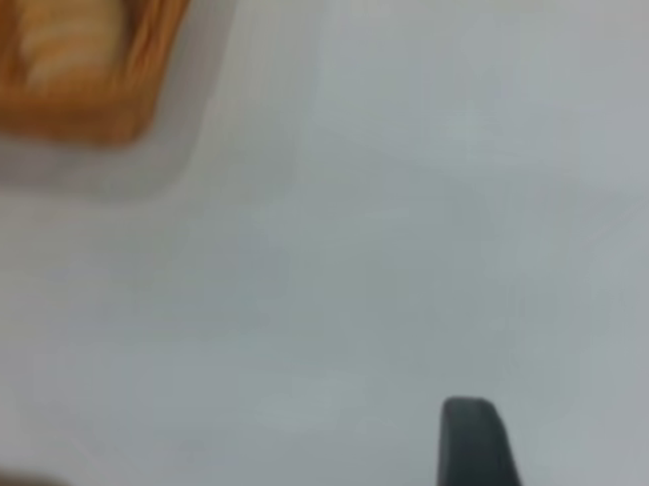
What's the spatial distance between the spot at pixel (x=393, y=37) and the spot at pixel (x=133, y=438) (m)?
Roughly 0.298 m

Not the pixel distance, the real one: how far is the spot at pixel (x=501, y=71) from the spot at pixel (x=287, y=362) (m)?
Roughly 0.236 m

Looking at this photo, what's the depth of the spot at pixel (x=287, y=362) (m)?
Roughly 0.433 m

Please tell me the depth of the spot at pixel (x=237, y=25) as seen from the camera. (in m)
Roughly 0.533 m

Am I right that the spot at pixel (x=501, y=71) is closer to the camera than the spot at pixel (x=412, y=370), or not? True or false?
False

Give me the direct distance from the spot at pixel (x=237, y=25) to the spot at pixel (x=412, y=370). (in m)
Roughly 0.255 m

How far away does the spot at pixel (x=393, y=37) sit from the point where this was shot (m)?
Roughly 0.531 m

